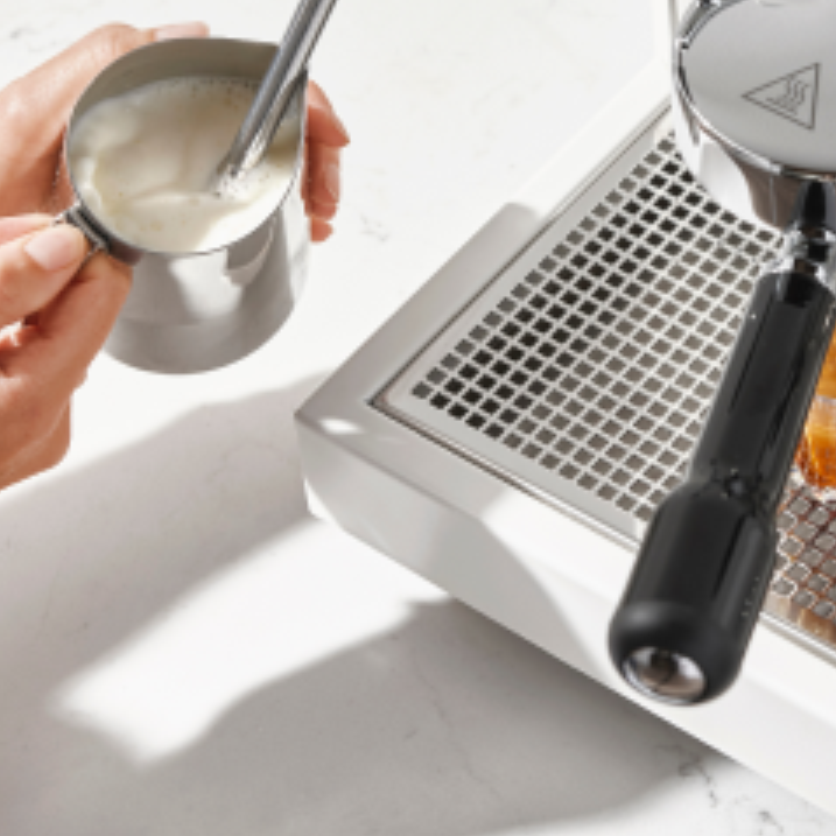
check: width of the stainless steel milk pitcher < 20 centimeters? Reply YES or NO. YES.
Okay, and how long is the stainless steel milk pitcher? Roughly 9.7 centimeters.
Estimate depth: the stainless steel milk pitcher. Roughly 97.8 centimeters.
